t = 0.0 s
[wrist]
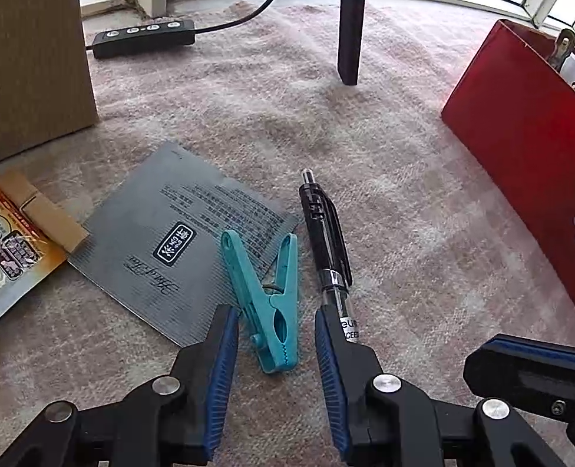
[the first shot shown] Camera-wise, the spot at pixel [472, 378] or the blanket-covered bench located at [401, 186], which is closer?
spot at pixel [472, 378]
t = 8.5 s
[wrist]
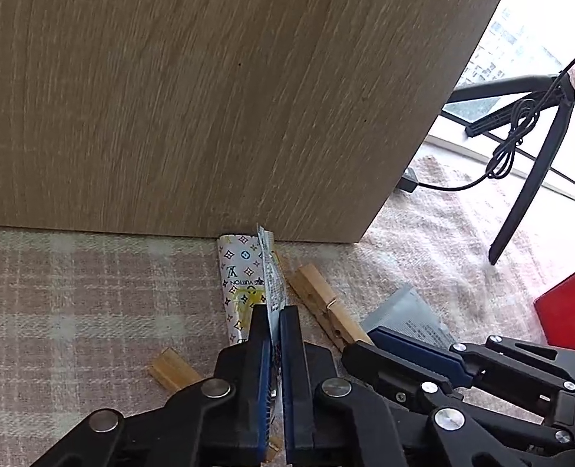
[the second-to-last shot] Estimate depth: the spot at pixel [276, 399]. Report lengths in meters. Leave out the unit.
0.121
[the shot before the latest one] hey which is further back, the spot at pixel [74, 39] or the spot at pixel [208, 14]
spot at pixel [208, 14]
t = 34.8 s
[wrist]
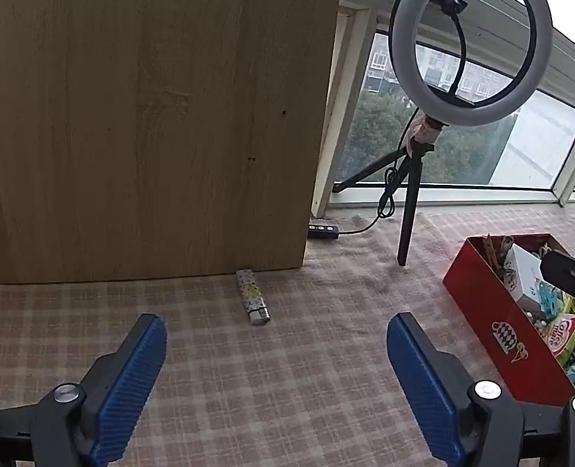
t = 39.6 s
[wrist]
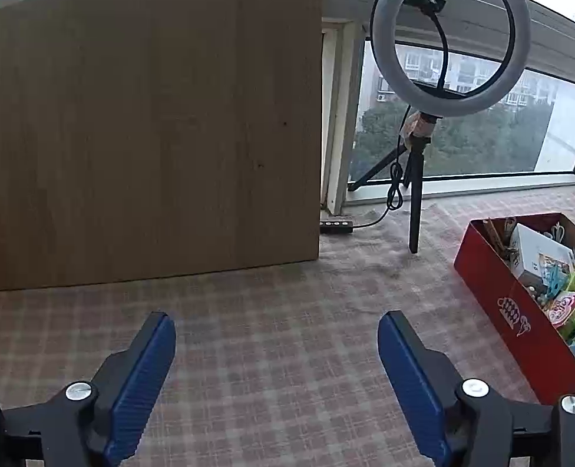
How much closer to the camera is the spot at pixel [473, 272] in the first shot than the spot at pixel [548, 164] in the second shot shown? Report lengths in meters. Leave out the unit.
0.076
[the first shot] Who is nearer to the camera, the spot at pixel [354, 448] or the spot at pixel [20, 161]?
spot at pixel [354, 448]
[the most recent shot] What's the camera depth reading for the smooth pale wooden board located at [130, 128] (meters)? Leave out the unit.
0.402
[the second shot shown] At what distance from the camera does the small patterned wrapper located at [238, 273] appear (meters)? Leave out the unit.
0.165
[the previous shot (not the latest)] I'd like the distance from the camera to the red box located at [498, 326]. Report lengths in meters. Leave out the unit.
0.405
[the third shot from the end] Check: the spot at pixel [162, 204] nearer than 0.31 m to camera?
Yes
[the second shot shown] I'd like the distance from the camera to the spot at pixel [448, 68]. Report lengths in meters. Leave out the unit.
0.146
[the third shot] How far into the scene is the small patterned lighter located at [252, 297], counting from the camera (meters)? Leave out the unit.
0.423
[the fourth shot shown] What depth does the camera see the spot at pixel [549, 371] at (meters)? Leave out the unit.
0.327
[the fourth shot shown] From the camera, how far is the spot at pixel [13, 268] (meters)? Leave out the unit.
0.425
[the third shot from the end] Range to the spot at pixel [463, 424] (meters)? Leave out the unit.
0.064
